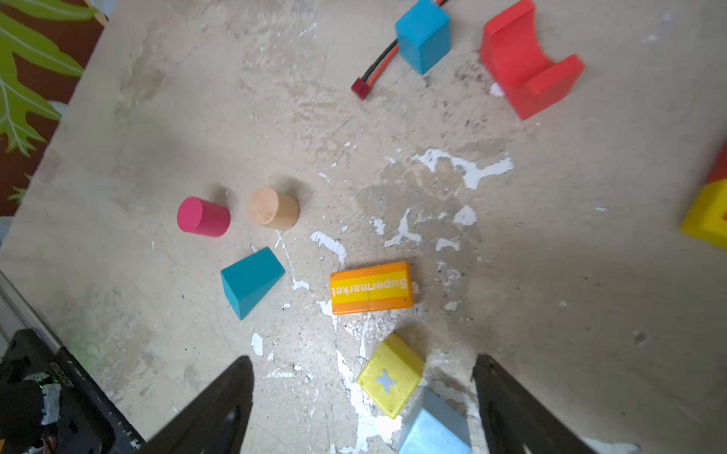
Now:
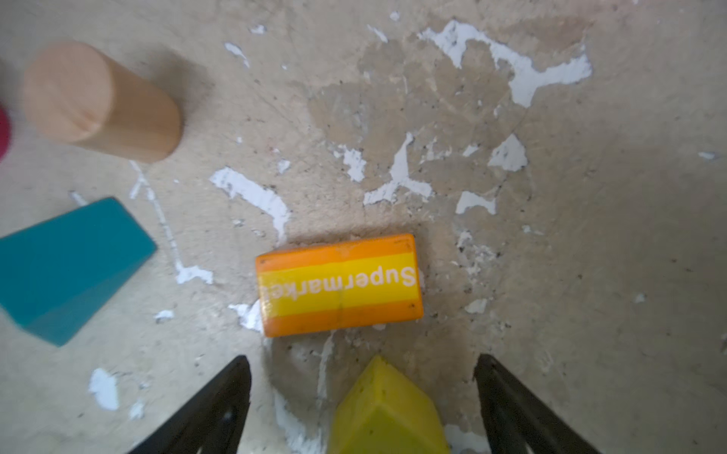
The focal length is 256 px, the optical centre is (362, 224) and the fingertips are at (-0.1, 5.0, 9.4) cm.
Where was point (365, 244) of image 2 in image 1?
[382, 266]
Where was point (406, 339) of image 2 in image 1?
[409, 324]
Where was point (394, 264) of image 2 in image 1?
[396, 277]
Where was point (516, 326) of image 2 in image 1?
[477, 319]
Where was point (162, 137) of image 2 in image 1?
[291, 219]
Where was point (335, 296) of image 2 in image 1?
[366, 293]
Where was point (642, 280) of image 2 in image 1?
[563, 291]
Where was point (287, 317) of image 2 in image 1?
[343, 304]
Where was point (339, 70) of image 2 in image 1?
[371, 179]
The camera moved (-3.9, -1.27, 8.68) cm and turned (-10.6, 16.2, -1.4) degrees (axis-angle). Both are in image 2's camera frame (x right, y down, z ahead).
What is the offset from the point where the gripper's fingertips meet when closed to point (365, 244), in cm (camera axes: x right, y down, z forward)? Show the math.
Match in image 1: (382, 266)
Lens distortion: small
Corrected for the turn = (382, 266) rotated by (10.6, -16.2, 1.4) degrees = (308, 218)
Disparity in x = 308 - 365 = -57 px
Pixels from centre = 308 - 362 = -54 px
Depth = (focal length * move right - pixels from centre * move ahead) / disparity = (256 * (-3.9) - (-54) * 8.68) / (-57) = (-998.4 - (-468.72)) / (-57) = -529.68 / (-57) = 9.3 cm
Right of the camera = (x - centre x) * depth / focal length = (365 - 362) * 9.3 / 256 = 0.1 cm
Down from the camera = (y - centre y) * depth / focal length = (244 - 224) * 9.3 / 256 = 0.7 cm
From the fingertips = (right, down, depth) - fingertips = (0.1, 0.7, 9.3) - (-0.1, 5.0, 9.4) = (0.2, -4.3, -0.1) cm
Would closing now pinch that exact spot? no
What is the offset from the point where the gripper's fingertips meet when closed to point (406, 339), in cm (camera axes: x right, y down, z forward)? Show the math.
Match in image 1: (409, 324)
Lens distortion: small
Corrected for the turn = (409, 324) rotated by (10.6, -16.2, 1.4) degrees = (334, 272)
Disparity in x = 334 - 406 = -72 px
Pixels from centre = 334 - 362 = -28 px
Depth = (focal length * move right - pixels from centre * move ahead) / disparity = (256 * (-3.9) - (-28) * 8.68) / (-72) = (-998.4 - (-243.04)) / (-72) = -755.36 / (-72) = 10.5 cm
Right of the camera ≈ 1.8 cm
Down from the camera ≈ 4.4 cm
From the fingertips = (right, down, depth) - fingertips = (1.8, 4.4, 10.5) - (-0.1, 5.0, 9.4) = (1.9, -0.6, 1.1) cm
Would closing now pinch that exact spot? maybe
